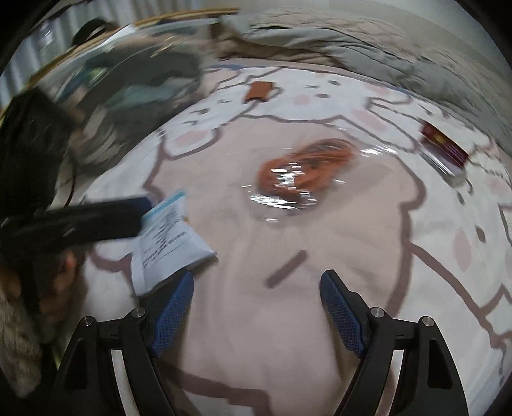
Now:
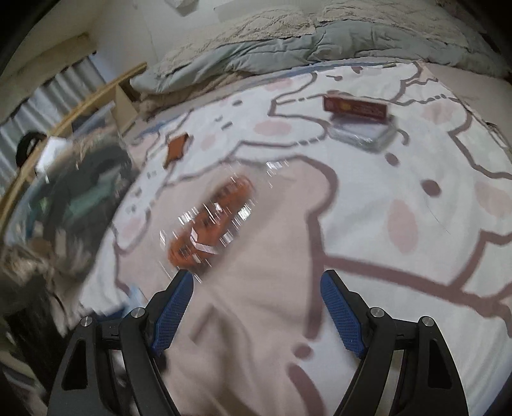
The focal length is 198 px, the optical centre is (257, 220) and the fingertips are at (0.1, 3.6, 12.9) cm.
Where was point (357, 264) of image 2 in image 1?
[434, 262]
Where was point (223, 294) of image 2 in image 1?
[313, 242]
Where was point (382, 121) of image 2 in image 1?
[460, 166]
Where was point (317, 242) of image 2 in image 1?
[407, 231]
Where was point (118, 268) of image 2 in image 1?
[157, 172]
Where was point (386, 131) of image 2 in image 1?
[460, 175]
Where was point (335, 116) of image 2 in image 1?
[426, 141]
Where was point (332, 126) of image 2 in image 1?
[422, 147]
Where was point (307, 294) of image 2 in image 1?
[396, 270]
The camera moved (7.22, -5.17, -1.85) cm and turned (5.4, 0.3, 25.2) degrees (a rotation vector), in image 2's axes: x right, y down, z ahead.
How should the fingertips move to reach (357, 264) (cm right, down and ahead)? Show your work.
Same point in image 1: (434, 262)
Lens distortion: too large to triangulate
Depth ≈ 12.8 cm
Right of the camera ≈ 7.3 cm
Down from the camera ≈ 3.2 cm
From the fingertips = (right, down, depth) − fingertips = (7.3, 3.2, 12.8) − (0.1, 3.6, 12.9) = (7.2, -0.4, -0.1) cm
Between the fingers? no
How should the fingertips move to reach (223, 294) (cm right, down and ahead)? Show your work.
Same point in image 1: (313, 242)
Lens distortion: small
Without the rotation = (313, 242) rotated by (-5.4, -0.3, -25.2) degrees = (321, 234)
Shift in x = 321 − 223 = 98 px
Pixels from centre = 321 − 257 = 64 px
Depth = (focal length × move right − pixels from centre × move ahead) ÷ shift = (198 × 7.22 − 64 × (-1.85)) ÷ 98 = (1429.56 − (-118.4)) ÷ 98 = 1547.96 ÷ 98 = 15.8 cm
Right of the camera ≈ -2.9 cm
Down from the camera ≈ 6.3 cm
From the fingertips = (right, down, depth) − fingertips = (-2.9, 6.3, 15.8) − (0.1, 3.6, 12.9) = (-3.0, 2.7, 2.9) cm
Between the fingers? no
